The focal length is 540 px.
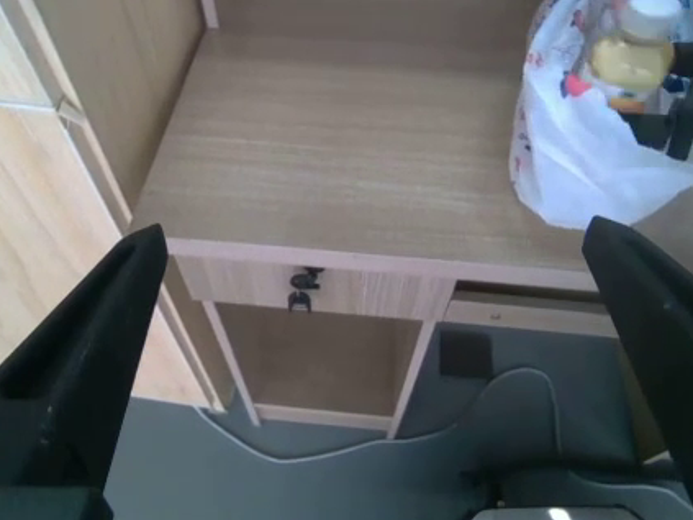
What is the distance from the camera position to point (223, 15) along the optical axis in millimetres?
664

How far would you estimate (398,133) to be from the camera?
1.849 feet

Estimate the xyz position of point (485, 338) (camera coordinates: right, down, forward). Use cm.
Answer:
(29.9, 17.2, 120.4)

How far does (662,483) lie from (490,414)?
12.85 inches

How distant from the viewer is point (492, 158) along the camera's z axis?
0.549 m

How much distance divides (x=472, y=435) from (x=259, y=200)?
0.766 m

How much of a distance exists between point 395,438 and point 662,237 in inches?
27.54

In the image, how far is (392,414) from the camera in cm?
98.5

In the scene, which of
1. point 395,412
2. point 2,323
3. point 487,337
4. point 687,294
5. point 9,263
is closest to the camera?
point 687,294

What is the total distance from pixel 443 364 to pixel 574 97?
81.3 cm

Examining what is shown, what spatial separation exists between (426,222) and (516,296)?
0.469ft

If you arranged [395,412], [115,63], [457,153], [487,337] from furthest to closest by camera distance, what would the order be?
[487,337]
[395,412]
[457,153]
[115,63]

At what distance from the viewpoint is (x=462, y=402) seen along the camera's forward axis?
111.3cm

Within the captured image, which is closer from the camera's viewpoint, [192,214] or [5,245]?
[192,214]

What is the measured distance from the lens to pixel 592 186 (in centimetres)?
44.1

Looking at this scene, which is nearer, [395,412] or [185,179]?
[185,179]

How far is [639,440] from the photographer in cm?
106.6

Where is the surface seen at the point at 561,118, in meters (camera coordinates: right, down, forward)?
(0.165, -0.109, 0.432)

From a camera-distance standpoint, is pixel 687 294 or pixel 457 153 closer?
pixel 687 294

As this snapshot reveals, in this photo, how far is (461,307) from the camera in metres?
0.578

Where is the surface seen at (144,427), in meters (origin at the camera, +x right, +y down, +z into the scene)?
(-0.398, 0.330, 1.061)

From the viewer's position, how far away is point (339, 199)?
0.510 m

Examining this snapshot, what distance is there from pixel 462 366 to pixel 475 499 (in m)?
0.261
